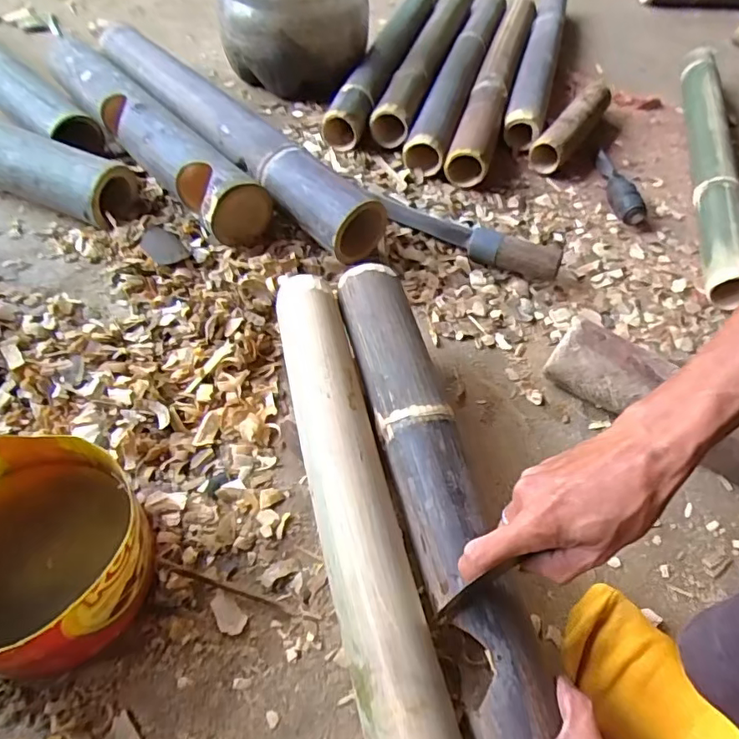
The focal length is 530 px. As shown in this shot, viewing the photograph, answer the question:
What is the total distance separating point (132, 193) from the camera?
638 mm

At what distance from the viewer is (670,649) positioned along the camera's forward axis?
1.244 feet

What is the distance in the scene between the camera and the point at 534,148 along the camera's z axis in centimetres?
73.9

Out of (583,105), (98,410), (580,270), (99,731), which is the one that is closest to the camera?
(99,731)

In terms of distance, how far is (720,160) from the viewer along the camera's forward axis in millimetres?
707

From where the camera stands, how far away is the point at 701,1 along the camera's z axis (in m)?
1.114

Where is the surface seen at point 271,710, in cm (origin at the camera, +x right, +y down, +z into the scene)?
(-6.8, 23.8, 37.2)

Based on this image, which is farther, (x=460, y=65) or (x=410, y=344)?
(x=460, y=65)

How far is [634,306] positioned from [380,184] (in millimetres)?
353

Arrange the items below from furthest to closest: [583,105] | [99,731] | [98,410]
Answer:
[583,105], [98,410], [99,731]

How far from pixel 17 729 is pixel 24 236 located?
513 mm

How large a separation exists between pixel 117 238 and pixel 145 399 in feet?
0.742

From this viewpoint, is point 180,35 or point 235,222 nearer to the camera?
point 235,222

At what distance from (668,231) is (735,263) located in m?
0.128

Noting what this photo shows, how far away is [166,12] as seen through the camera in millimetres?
1060

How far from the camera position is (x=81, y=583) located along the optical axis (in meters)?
0.393

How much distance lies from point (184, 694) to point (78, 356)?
0.315 metres

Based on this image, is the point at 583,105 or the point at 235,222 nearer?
the point at 235,222

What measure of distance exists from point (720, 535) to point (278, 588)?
0.387 meters

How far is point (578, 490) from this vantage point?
31.3cm

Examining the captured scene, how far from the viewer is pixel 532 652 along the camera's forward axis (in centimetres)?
33.6

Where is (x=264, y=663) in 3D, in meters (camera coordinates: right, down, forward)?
(-0.077, 0.215, 0.391)

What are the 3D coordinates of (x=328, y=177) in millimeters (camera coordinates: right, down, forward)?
(-46, -216, 602)
